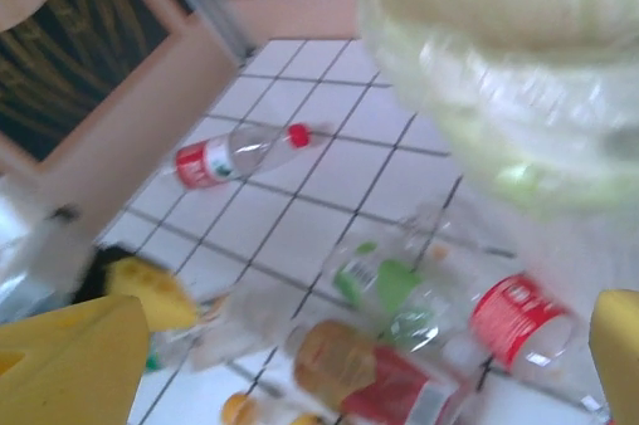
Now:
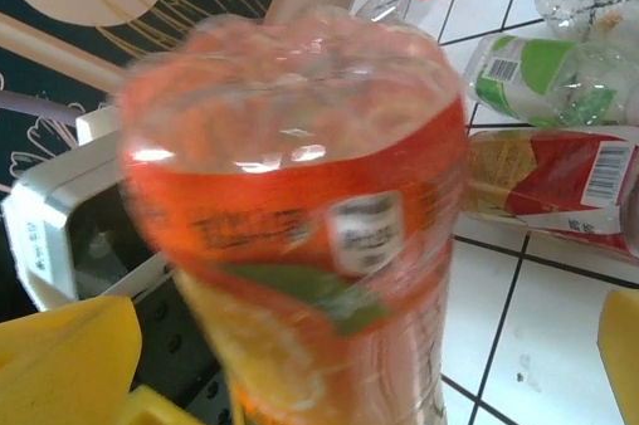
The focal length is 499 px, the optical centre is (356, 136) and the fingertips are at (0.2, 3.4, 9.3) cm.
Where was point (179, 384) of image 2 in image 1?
out of view
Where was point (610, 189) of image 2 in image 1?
[426, 424]
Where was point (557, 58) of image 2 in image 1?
[407, 290]
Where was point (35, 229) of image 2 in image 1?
out of view
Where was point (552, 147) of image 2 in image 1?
[389, 369]
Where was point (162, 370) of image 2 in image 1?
out of view
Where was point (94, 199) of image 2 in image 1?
out of view
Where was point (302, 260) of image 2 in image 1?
out of view
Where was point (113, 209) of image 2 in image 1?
out of view
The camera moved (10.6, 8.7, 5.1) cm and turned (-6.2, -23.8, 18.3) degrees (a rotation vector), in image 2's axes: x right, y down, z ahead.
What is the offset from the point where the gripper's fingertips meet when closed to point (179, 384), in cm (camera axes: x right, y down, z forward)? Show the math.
Same point in image 1: out of view, so can't triangulate
Depth by eye ≈ 18.4 cm
Right of the camera ≈ -6.6 cm
Down from the camera ≈ 9.3 cm
From the fingertips = (right, down, depth) - fingertips = (-6.6, 9.3, 18.4) - (0.2, 3.4, 9.3) = (-6.8, 5.9, 9.1) cm
If I closed now, would that point be between the fingertips? no
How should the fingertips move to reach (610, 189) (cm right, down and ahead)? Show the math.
Same point in image 1: (426, 424)
Lens distortion: small
Without the rotation = (426, 424) rotated by (6.2, 23.8, -18.3) degrees = (749, 329)
Disparity in y = 329 - 189 = 140 px
Pixels from centre = 329 - 136 = 193 px
Depth = (focal length × move down - pixels from centre × move ahead) / disparity = (499 × 8.7 - 193 × 5.1) / 140 = (4341.3 - 984.3) / 140 = 3357 / 140 = 24.0 cm
Right of the camera = (x - centre x) × depth / focal length = (610 - 356) × 24.0 / 499 = 12.2 cm
Down from the camera = (y - centre y) × depth / focal length = (189 - 136) × 24.0 / 499 = 2.5 cm
From the fingertips = (right, down, depth) - fingertips = (12.2, 2.5, 24.0) - (0.2, 3.4, 9.3) = (12.0, -0.9, 14.7) cm
If I closed now, would that point be between the fingertips? no
